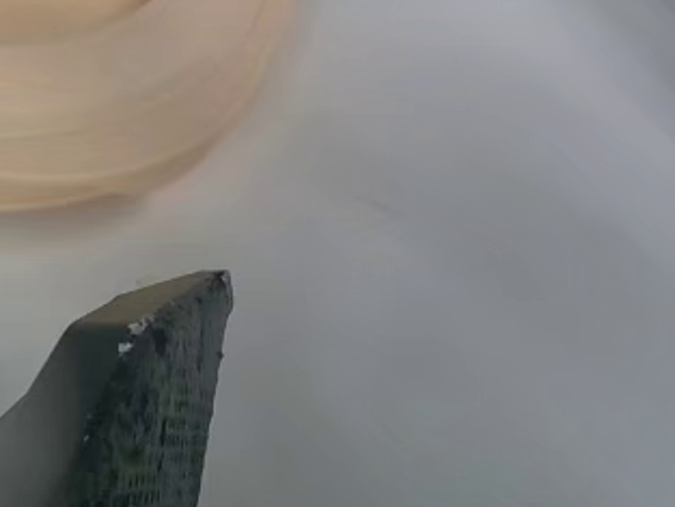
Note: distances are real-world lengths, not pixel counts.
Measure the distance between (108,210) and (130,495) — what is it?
0.374 feet

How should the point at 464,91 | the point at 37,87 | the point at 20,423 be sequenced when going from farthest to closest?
the point at 464,91, the point at 37,87, the point at 20,423

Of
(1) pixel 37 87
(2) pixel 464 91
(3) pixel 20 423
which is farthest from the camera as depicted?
(2) pixel 464 91

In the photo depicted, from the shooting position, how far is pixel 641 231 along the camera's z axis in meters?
0.201

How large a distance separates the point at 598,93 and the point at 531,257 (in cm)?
6.1

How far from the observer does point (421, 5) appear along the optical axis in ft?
0.754

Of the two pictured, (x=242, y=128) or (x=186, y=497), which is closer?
(x=186, y=497)

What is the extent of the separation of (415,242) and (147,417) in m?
0.118

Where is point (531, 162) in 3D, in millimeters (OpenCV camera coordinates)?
(48, -22, 206)

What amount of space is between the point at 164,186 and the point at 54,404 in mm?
118

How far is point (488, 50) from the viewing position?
22.5 cm

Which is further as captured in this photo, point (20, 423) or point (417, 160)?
point (417, 160)

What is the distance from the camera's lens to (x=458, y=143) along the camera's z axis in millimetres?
205

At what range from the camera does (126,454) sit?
6.9cm

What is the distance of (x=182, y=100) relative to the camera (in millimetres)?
178

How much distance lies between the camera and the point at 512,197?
19.9 centimetres

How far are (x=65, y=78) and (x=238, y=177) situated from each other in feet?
0.130

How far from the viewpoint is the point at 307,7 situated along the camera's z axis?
220 millimetres

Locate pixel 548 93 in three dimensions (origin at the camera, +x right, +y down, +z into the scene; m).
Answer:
(0.056, -0.042, 0.221)

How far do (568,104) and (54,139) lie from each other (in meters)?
0.127

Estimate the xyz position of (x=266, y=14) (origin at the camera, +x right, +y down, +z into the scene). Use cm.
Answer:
(-1.6, -5.4, 19.2)

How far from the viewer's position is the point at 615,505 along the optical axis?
16.1 cm

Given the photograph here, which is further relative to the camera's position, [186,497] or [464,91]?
[464,91]
